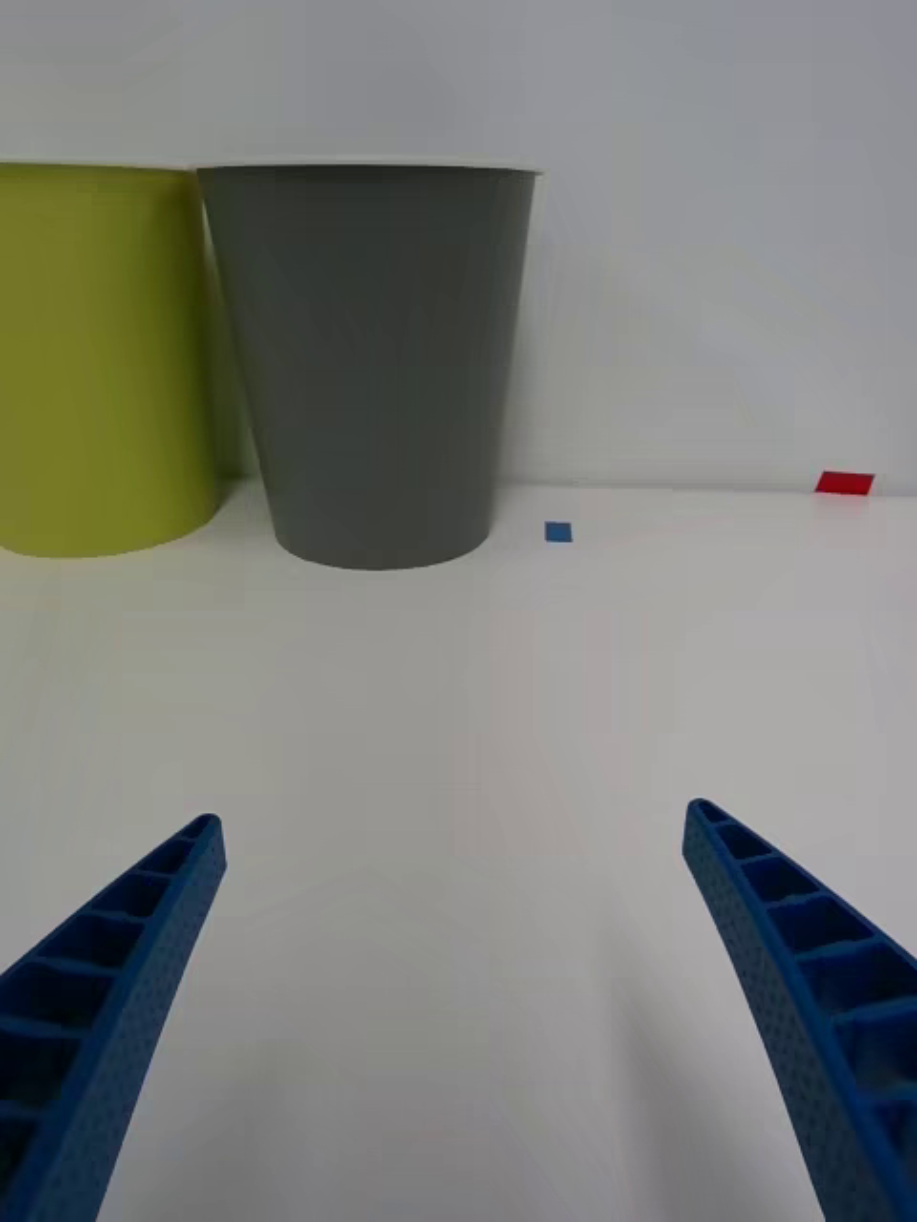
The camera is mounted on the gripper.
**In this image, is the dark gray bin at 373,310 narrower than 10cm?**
No.

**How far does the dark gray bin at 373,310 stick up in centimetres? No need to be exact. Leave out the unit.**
22

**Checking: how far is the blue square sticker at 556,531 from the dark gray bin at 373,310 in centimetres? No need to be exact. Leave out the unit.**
22

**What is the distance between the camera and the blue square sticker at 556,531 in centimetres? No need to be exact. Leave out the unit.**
55

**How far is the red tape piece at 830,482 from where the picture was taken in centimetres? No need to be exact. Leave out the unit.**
63

